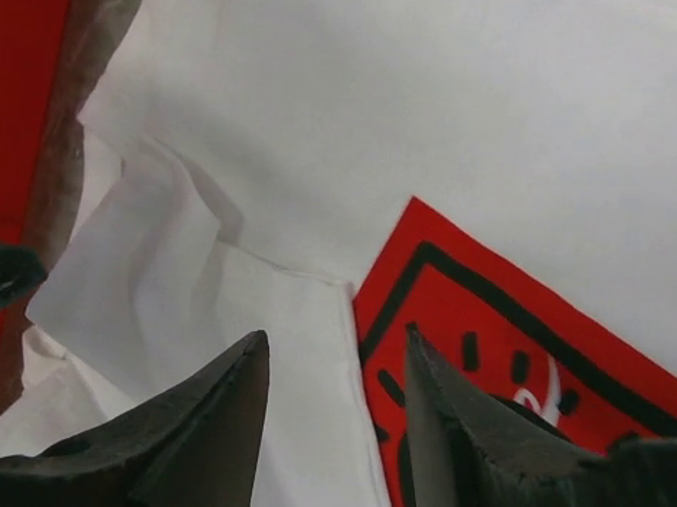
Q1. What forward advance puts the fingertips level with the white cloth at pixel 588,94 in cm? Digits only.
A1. 6.6

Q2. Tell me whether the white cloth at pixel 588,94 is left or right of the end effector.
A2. right

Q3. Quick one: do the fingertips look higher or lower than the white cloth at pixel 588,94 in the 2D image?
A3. lower

